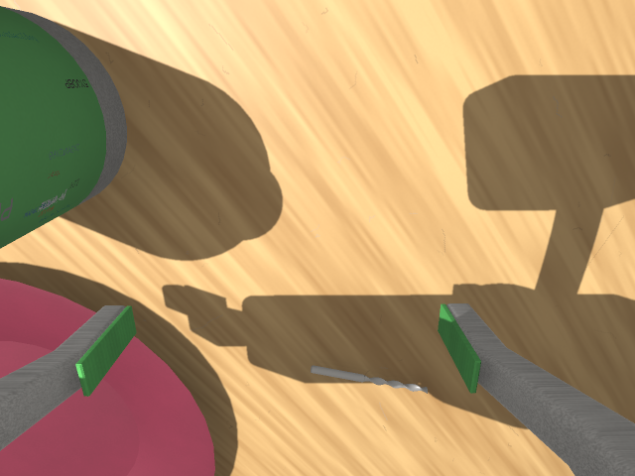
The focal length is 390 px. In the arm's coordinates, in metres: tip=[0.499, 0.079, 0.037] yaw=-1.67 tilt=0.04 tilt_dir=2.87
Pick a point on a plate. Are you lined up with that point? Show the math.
Plate: pixel (109, 421)
Going straight down, the gripper lands at: (291, 284)
Error right in the image ~ -0.088 m
Error up in the image ~ -0.073 m
Image right, in the arm's axes = (cos(yaw), sin(yaw)) = (cos(-1.67), sin(-1.67)) = (-0.099, -0.995)
Image up, in the arm's axes = (-sin(yaw), cos(yaw)) = (0.995, -0.099)
Move = error right * image right + error up * image up = -0.088 * (-0.099, -0.995) + (-0.073) * (0.995, -0.099) = (-0.064, 0.095) m
Goal = tip + move = (0.499, 0.079) + (-0.064, 0.095) = (0.435, 0.174) m
Length of the move = sqrt((-0.064)**2 + 0.095**2) = 0.115 m
Lined up (within 0.02 m)? 0.115 >= 0.02, so no
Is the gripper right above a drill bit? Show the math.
Drill bit: pixel (364, 378)
Going straight down, the gripper lands at: (291, 284)
Error right in the image ~ 0.032 m
Error up in the image ~ -0.047 m
Image right, in the arm's axes = (cos(yaw), sin(yaw)) = (cos(-1.67), sin(-1.67)) = (-0.099, -0.995)
Image up, in the arm's axes = (-sin(yaw), cos(yaw)) = (0.995, -0.099)
Move = error right * image right + error up * image up = 0.032 * (-0.099, -0.995) + (-0.047) * (0.995, -0.099) = (-0.050, -0.027) m
Goal = tip + move = (0.499, 0.079) + (-0.050, -0.027) = (0.449, 0.052) m
Length of the move = sqrt((-0.050)**2 + (-0.027)**2) = 0.057 m
Lined up (within 0.02 m)? 0.057 >= 0.02, so no
